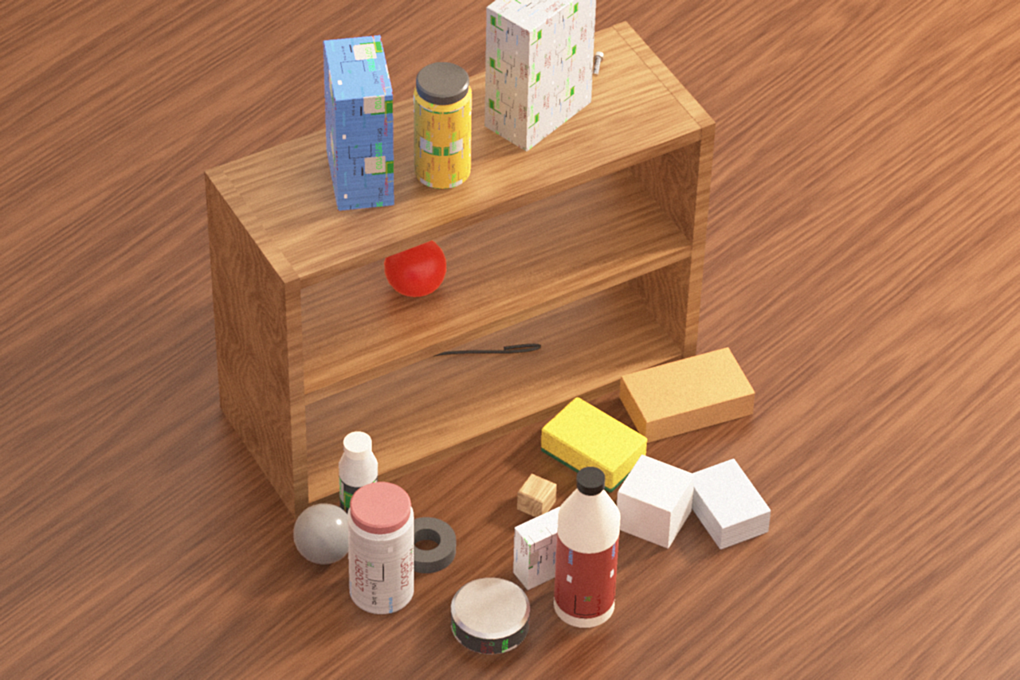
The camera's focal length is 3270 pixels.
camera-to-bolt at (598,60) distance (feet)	11.9
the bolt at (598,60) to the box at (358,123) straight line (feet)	1.2
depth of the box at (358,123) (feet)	11.1
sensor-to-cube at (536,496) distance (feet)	11.9
